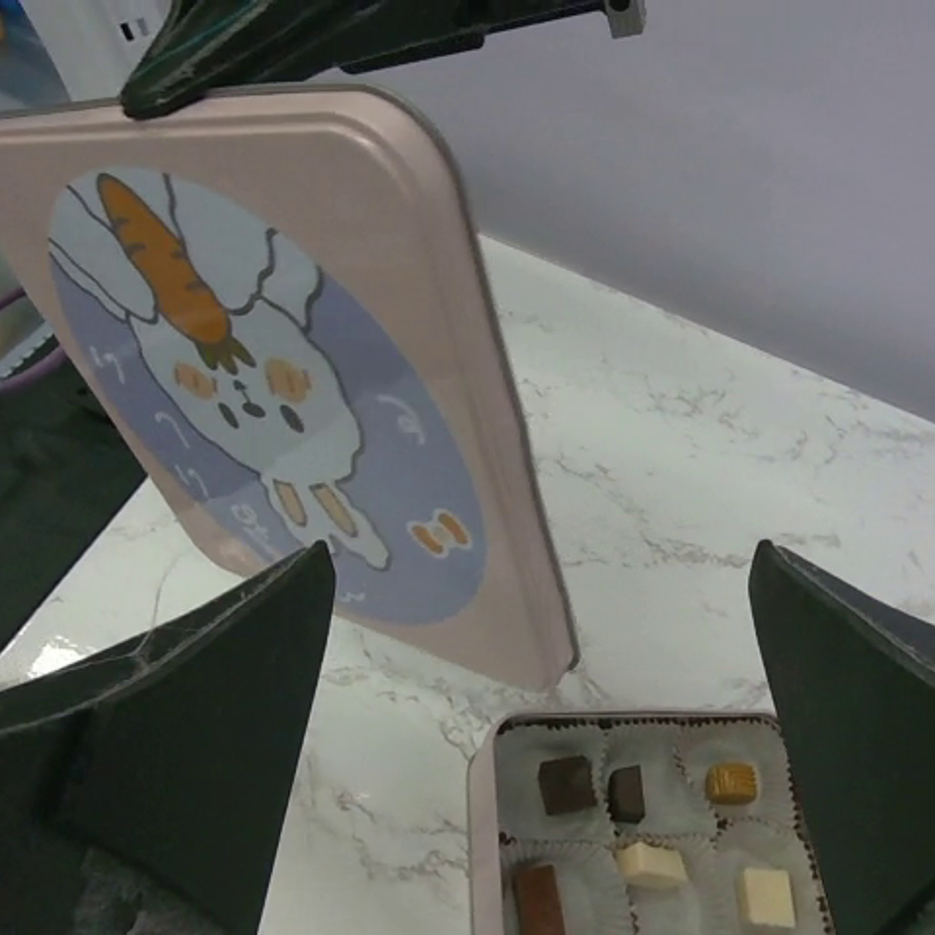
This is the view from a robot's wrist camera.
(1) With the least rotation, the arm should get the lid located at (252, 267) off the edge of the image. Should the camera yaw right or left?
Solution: right
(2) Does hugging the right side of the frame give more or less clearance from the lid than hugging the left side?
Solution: more
